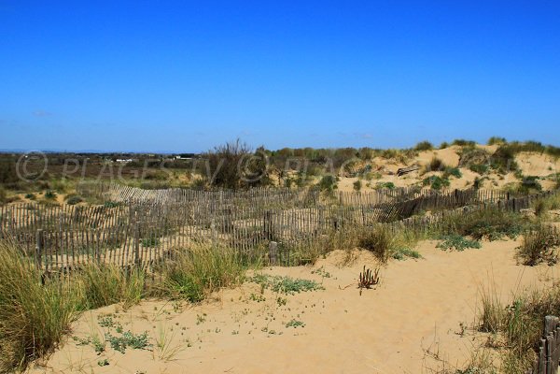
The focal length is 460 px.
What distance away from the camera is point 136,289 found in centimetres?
658

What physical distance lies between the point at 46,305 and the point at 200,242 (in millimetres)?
3254

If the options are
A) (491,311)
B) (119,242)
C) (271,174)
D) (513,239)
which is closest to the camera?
(491,311)

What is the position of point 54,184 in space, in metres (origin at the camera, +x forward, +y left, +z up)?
(27.70, 13.60, 0.14)

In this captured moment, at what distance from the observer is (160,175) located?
32844 millimetres

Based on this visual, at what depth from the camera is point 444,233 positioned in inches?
455

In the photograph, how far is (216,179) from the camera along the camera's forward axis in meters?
22.6

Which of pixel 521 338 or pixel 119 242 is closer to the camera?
pixel 521 338

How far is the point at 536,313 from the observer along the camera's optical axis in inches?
229

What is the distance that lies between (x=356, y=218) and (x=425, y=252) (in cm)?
200

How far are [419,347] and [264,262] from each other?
407 cm

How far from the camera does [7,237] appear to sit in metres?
8.23

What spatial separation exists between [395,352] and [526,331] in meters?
1.50

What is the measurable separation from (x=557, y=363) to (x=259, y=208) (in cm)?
1057

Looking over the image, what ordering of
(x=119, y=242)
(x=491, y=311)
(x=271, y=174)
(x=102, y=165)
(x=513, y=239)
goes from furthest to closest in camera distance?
1. (x=102, y=165)
2. (x=271, y=174)
3. (x=513, y=239)
4. (x=119, y=242)
5. (x=491, y=311)

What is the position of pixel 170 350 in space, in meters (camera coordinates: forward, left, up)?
(5.03, 1.20, -1.78)

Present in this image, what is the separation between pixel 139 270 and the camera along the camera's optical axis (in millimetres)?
7102

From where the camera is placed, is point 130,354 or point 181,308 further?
point 181,308

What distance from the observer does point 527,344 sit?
501cm

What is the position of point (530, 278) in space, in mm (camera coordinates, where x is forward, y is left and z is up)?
(8344, -4553, -1653)

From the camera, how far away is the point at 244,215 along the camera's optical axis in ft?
34.8

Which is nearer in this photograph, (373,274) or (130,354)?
(130,354)

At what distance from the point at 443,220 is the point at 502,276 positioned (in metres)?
3.36
